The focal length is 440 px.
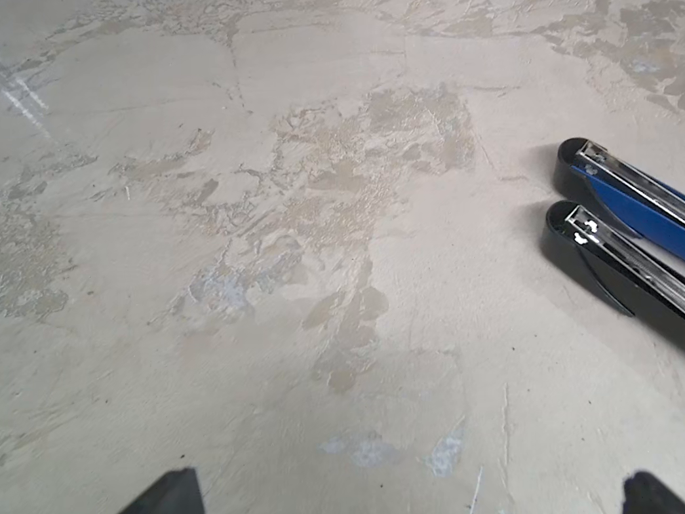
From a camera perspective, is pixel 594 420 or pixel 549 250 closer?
pixel 594 420

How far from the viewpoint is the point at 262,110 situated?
34.1 centimetres

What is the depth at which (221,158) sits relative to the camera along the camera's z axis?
12.79 inches

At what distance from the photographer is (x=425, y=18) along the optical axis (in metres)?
0.363

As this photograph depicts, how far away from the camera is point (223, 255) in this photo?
28.7 cm

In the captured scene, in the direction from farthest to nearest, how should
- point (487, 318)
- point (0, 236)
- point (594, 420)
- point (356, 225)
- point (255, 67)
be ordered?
point (255, 67), point (0, 236), point (356, 225), point (487, 318), point (594, 420)

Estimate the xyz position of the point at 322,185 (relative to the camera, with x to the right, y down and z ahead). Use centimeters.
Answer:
(-1.1, -4.5, 29.8)

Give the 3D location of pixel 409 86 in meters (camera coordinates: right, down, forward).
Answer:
(0.052, -0.121, 0.328)

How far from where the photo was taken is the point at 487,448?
0.208 meters

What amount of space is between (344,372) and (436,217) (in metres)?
0.104

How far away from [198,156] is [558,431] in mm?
282

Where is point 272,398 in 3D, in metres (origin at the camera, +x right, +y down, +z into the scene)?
(-0.035, 0.069, 0.240)

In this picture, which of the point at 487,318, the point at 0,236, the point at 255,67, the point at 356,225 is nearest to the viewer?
the point at 487,318

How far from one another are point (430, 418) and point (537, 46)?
27.9 cm

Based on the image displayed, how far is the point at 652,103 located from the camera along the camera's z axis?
0.283 metres

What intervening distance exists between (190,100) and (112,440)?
22.9 centimetres

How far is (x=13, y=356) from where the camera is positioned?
0.280 meters

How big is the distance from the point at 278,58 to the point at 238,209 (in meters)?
0.139

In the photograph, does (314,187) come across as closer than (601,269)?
No

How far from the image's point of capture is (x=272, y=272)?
0.275 metres

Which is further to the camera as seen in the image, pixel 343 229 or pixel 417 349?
pixel 343 229

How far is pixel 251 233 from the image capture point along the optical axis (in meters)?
0.291

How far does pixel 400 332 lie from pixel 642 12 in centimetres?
32.5
